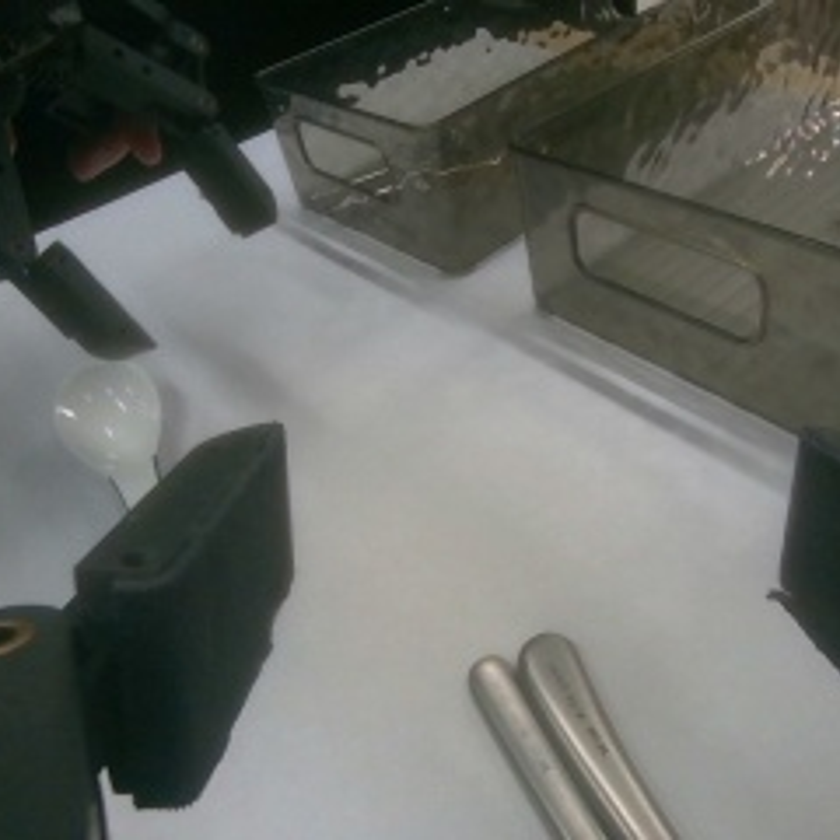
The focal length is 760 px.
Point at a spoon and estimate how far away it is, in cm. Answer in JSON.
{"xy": [106, 411], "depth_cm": 31.6}
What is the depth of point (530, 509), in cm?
25.9
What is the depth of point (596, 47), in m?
0.37
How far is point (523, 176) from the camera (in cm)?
29.6
